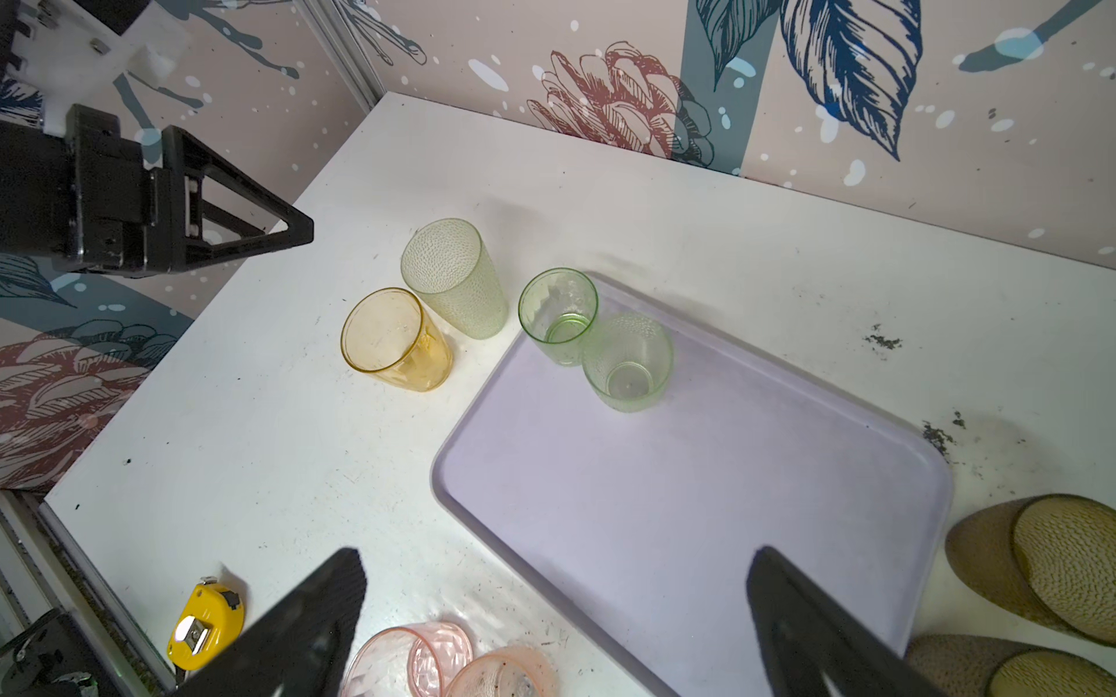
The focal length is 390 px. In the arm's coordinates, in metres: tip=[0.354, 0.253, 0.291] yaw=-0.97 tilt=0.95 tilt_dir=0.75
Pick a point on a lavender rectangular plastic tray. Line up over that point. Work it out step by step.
Lavender rectangular plastic tray: at (629, 509)
Where the gripper would land: (618, 556)
Gap right in the image ≈ 0.012 m
Gap up in the image ≈ 0.035 m
Image right, in the arm's axes = (cos(yaw), sin(yaw)) = (cos(-0.97), sin(-0.97)) = (0.565, -0.825)
Image up, in the arm's axes = (-sin(yaw), cos(yaw)) = (0.825, 0.565)
Move = gap right * image right + gap up * image up = 0.012 * (0.565, -0.825) + 0.035 * (0.825, 0.565) = (0.036, 0.010) m
New position = tip + move = (0.354, 0.253) + (0.036, 0.010) = (0.390, 0.263) m
Length of the move = sqrt(0.036^2 + 0.010^2) = 0.037 m
Lined up already (within 0.02 m)? 0.037 >= 0.02, so no
